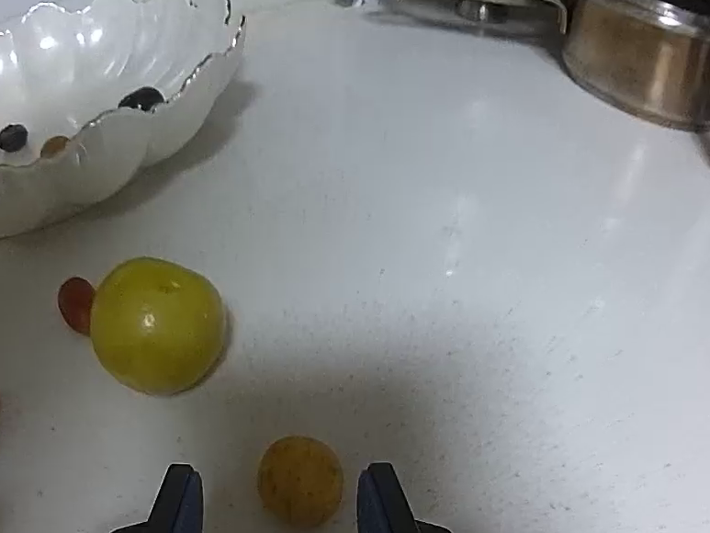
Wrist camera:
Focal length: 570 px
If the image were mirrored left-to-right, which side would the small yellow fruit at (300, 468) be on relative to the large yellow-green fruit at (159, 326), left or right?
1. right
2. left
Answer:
2
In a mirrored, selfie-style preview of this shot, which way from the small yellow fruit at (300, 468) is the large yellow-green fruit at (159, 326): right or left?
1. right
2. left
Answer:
1
